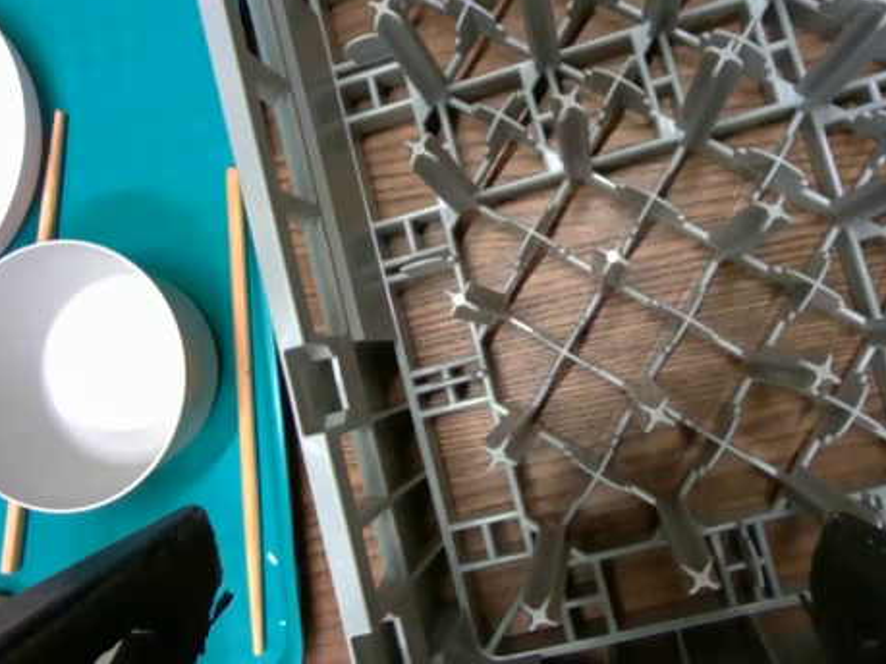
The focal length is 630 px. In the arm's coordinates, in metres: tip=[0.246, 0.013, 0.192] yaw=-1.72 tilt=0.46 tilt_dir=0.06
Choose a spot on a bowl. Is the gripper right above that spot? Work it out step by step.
Bowl: at (78, 361)
Where the gripper would land: (558, 400)
Error right in the picture ≈ -0.241 m
Error up in the picture ≈ 0.016 m
Picture right, in the arm's axes = (cos(yaw), sin(yaw)) = (cos(-1.72), sin(-1.72)) = (-0.149, -0.989)
Picture up, in the arm's axes = (-sin(yaw), cos(yaw)) = (0.989, -0.149)
Move = error right · picture right + error up · picture up = -0.241 · (-0.149, -0.989) + 0.016 · (0.989, -0.149) = (0.052, 0.236) m
New position = tip + move = (0.246, 0.013) + (0.052, 0.236) = (0.298, 0.249) m
Length of the move = √(0.052² + 0.236²) = 0.242 m
Lined up (within 0.02 m)? 0.242 ≥ 0.02, so no
